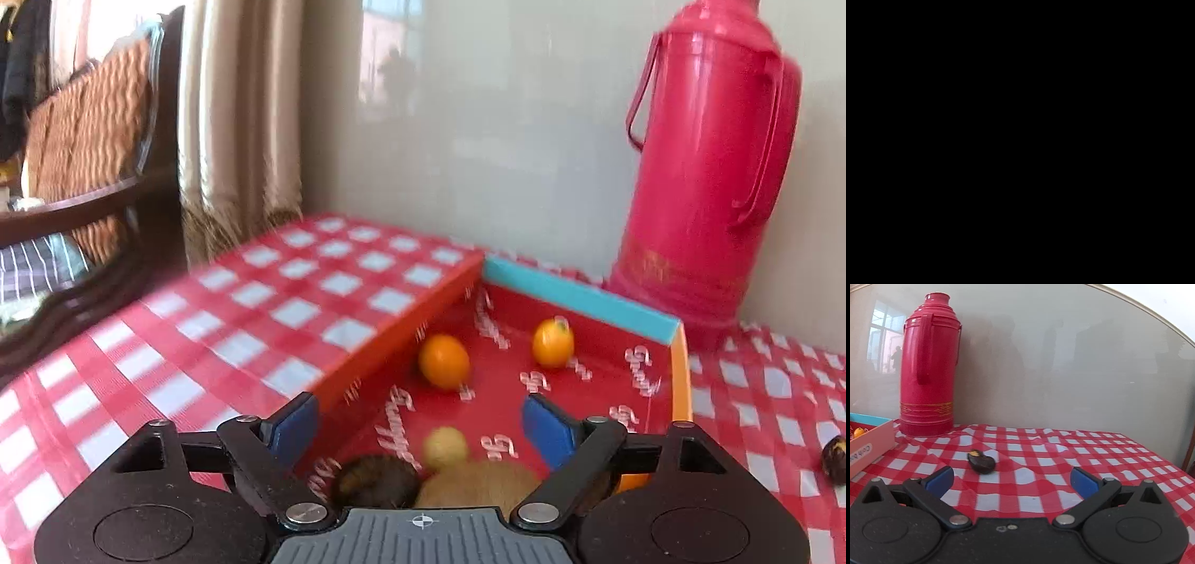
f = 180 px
I'd like to know which is nearer the camera: the point at [1080, 517] or the dark purple fruit near [982, 462].
(A) the dark purple fruit near [982, 462] (B) the point at [1080, 517]
B
Need the camera-distance difference: the point at [1132, 421] minus the point at [1035, 500].
(A) 0.64 meters (B) 0.15 meters (C) 0.25 meters (D) 0.40 meters
D
Tell me how far into the scene the tall red thermos near [929, 368] sits, measured from the camera.
(A) 0.50 meters (B) 0.74 meters (C) 0.23 meters (D) 0.34 meters
D
How far away does the point at [982, 324] sit from the point where this was shot?
(A) 0.26 meters (B) 0.47 meters (C) 0.84 meters (D) 0.15 meters
B
Please give distance of the tall red thermos near [929, 368] from the box near [859, 452].
(A) 0.23 meters (B) 1.08 meters (C) 0.50 meters
A
How far does the camera sit from the box near [859, 452]?
(A) 0.42 meters (B) 0.92 meters (C) 0.19 meters
C
How far off is the point at [1079, 322] from whoever took this picture?
(A) 0.33 meters (B) 0.50 meters (C) 0.78 meters
B
